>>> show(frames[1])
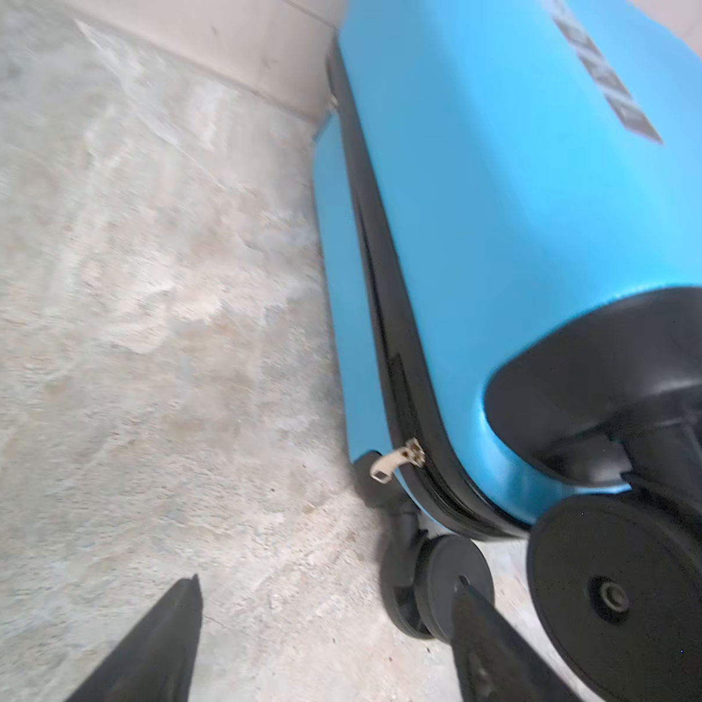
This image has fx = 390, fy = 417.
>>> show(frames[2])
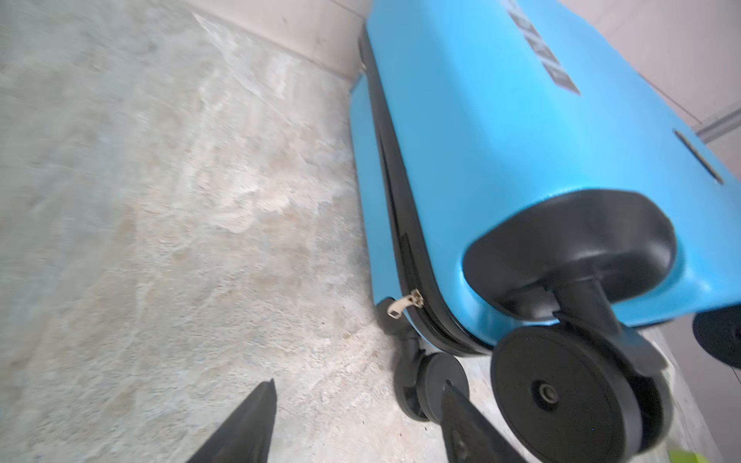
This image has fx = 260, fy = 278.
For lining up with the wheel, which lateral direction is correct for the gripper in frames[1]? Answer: right
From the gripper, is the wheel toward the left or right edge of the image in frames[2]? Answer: right
